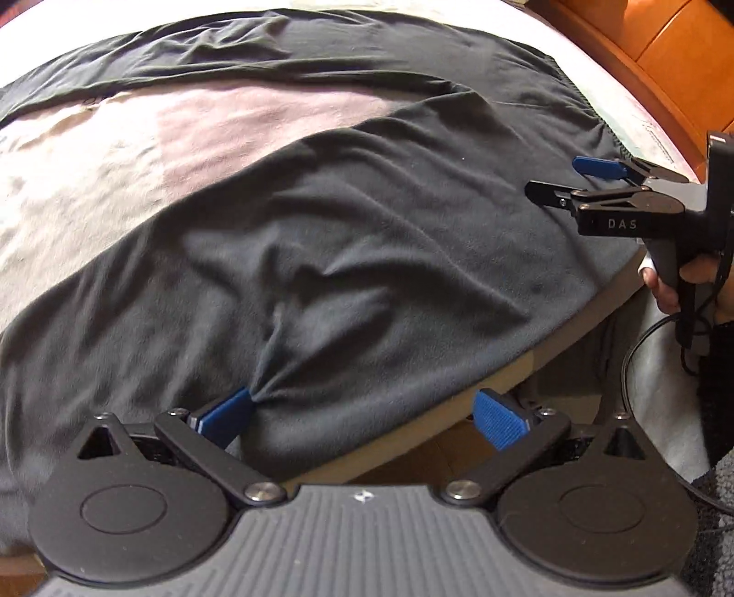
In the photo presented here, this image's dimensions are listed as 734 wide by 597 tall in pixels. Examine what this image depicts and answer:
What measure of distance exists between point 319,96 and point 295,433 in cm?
24.0

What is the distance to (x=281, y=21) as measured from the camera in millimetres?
268

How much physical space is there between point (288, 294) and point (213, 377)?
0.055 m

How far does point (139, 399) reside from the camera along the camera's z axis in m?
0.135

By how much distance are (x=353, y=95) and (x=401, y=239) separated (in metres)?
0.144

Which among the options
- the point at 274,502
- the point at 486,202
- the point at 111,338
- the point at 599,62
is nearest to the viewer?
the point at 274,502

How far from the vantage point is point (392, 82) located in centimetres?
24.7

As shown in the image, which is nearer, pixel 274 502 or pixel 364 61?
pixel 274 502

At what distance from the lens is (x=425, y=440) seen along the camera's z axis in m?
0.171

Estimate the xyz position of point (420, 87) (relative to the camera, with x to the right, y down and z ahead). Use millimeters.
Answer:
(50, -195, 250)

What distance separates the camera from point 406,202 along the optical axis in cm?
20.3

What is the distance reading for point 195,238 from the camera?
16.6 cm

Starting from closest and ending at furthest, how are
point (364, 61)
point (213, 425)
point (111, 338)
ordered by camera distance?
point (213, 425), point (111, 338), point (364, 61)

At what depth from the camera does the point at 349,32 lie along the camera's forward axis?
28.0 centimetres

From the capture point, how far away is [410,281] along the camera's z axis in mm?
184

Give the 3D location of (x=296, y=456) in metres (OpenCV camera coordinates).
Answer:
(-0.031, 0.067, 0.145)

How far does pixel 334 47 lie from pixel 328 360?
30.0 centimetres

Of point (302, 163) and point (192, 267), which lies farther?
point (302, 163)

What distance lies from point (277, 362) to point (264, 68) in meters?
0.237

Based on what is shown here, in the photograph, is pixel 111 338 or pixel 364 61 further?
pixel 364 61

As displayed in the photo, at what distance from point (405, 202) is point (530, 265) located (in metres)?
0.095

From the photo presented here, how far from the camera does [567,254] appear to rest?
0.226 metres

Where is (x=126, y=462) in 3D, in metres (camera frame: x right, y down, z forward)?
(-0.055, 0.035, 0.060)
